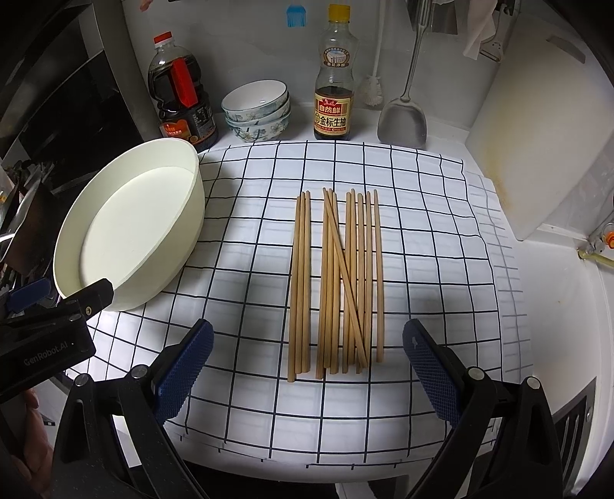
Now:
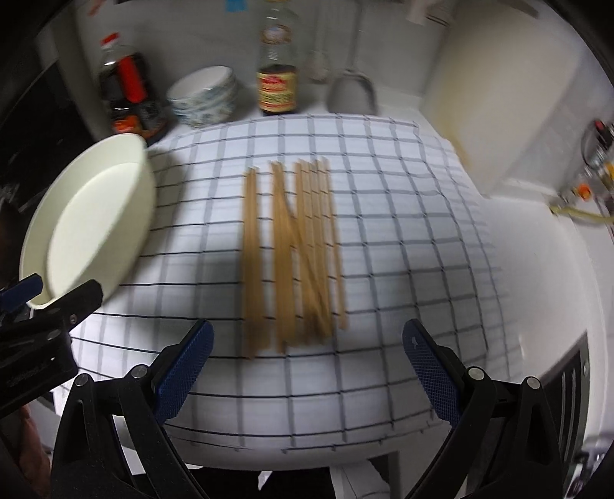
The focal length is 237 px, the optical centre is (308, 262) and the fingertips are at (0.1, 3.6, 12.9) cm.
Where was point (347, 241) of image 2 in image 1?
[390, 278]
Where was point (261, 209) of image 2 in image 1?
[311, 236]
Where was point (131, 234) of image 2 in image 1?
[180, 243]
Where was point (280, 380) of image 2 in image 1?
[315, 403]
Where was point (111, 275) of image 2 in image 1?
[156, 281]
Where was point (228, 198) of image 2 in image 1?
[279, 220]
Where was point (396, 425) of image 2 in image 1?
[411, 452]
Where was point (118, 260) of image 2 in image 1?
[165, 266]
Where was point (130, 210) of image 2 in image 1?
[182, 218]
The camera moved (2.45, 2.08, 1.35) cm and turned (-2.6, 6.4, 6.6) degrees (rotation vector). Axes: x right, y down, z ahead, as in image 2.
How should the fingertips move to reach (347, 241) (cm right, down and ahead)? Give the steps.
Match in image 1: (390, 278)
Lens distortion: small
Without the rotation = (390, 278) rotated by (2.6, -6.4, -6.6) degrees = (362, 259)
Disparity in y = 259 - 241 = 18 px
Pixels from centre = 259 - 262 = -3 px
Depth = (focal length * move down - pixels from centre * move ahead) / disparity = (237 * 2.08 - (-3) * 1.35) / 18 = (492.96 - (-4.05)) / 18 = 497.01 / 18 = 27.6 cm
Right of the camera = (x - centre x) * depth / focal length = (347 - 308) * 27.6 / 237 = 4.5 cm
Down from the camera = (y - centre y) * depth / focal length = (241 - 262) * 27.6 / 237 = -2.4 cm
From the fingertips = (right, down, depth) - fingertips = (4.5, -2.4, 27.6) - (0.1, 3.6, 12.9) = (4.4, -6.0, 14.7) cm
Would the fingertips close on that exact spot? no
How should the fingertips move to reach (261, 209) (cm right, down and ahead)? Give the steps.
Match in image 1: (311, 236)
Lens distortion: too large to triangulate
Depth ~ 28.1 cm
Right of the camera ~ -5.8 cm
Down from the camera ~ -6.4 cm
From the fingertips = (right, down, depth) - fingertips = (-5.8, -6.4, 28.1) - (0.1, 3.6, 12.9) = (-5.9, -10.0, 15.2) cm
Would the fingertips close on that exact spot? no
